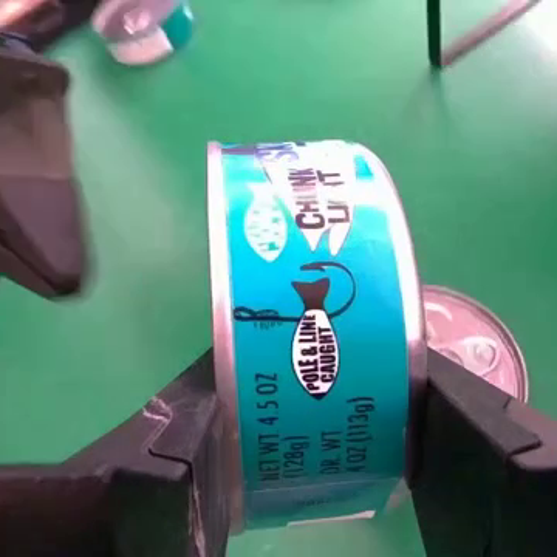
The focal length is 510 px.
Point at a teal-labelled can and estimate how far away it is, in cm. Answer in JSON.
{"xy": [317, 307], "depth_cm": 8.1}
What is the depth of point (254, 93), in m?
0.390
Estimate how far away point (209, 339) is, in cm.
28.7
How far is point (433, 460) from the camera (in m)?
0.079
